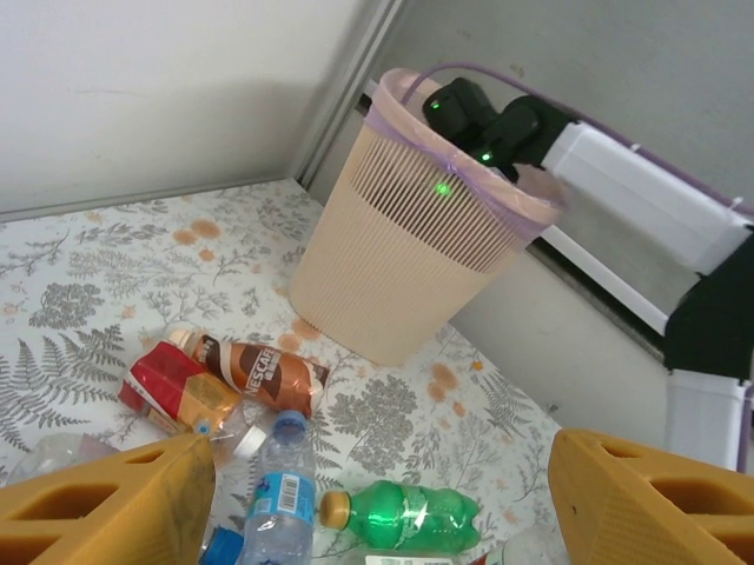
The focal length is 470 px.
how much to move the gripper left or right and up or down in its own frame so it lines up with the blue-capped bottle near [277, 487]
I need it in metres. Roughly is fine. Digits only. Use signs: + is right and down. -0.08, 0.23
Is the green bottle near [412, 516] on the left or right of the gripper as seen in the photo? right
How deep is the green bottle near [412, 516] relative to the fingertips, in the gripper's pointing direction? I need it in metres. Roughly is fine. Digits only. 0.22
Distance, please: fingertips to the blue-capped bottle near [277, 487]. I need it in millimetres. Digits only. 303
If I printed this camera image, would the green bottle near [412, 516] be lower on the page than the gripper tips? yes
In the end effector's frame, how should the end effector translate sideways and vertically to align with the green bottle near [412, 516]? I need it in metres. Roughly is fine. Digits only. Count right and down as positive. 0.03, 0.30
